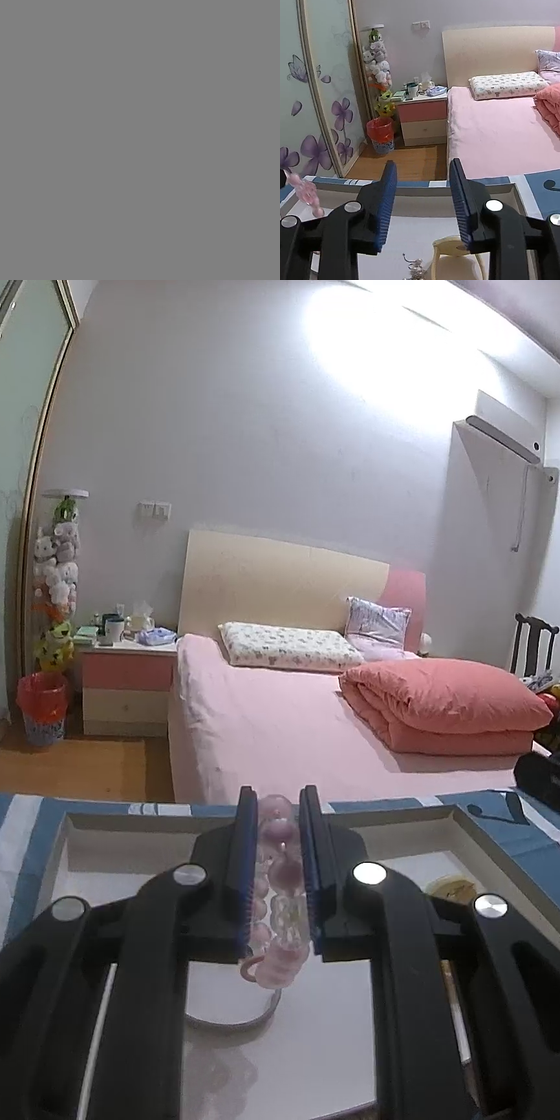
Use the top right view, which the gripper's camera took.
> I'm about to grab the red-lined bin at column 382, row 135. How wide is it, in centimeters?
Around 22.8 centimeters, I'd say.
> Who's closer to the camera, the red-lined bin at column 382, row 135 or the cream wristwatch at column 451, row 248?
The cream wristwatch sits closer.
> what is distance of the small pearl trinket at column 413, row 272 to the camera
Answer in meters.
The depth is 0.182 meters.
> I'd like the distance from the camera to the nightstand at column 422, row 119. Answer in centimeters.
About 194.4 centimeters from the camera.
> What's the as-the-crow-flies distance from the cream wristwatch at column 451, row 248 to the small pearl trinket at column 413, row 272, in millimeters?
It's about 52 millimeters.
